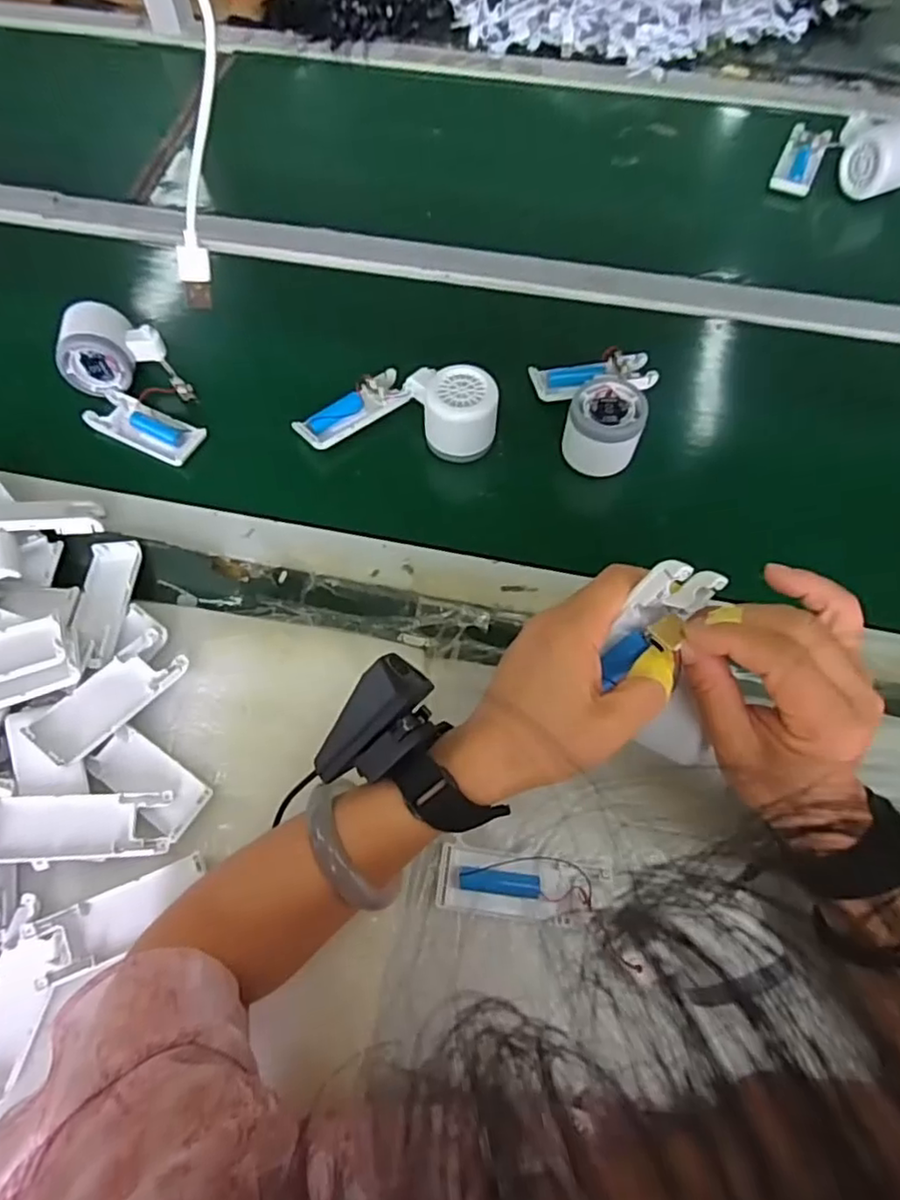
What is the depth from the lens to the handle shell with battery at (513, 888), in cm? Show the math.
Edge pixels: (439, 870), (614, 892)
Actual size parallel to the image plane ≈ 10.9 cm
Apparent size = √((614 − 439)² + (892 − 870)²) = 176 px
Focal length ≈ 630 px
Depth = focal length × actual size ÷ apparent size = 630 × 10.9 ÷ 176 = 39.0 cm
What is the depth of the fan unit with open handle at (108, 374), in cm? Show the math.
Edge pixels: (77, 302), (178, 467)
Actual size parallel to the image plane ≈ 16.5 cm
Apparent size = √((178 − 77)² + (467 − 302)²) = 193 px
Depth = focal length × actual size ÷ apparent size = 630 × 16.5 ÷ 193 = 53.9 cm
